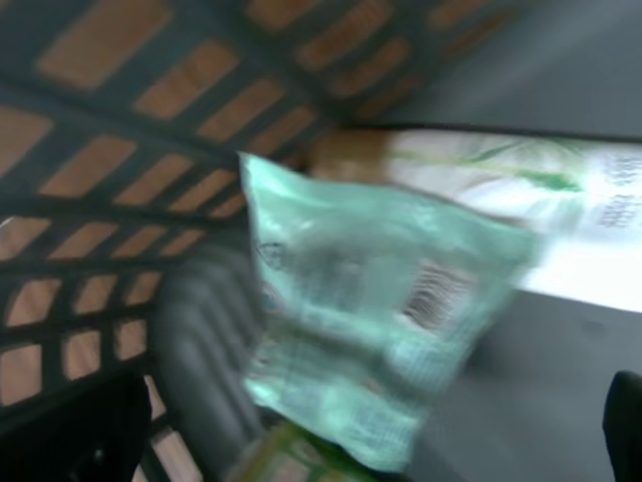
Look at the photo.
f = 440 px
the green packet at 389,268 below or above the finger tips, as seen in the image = above
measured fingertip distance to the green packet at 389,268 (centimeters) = 5.4
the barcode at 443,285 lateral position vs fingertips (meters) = 0.025 right
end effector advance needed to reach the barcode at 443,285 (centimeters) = 5.0
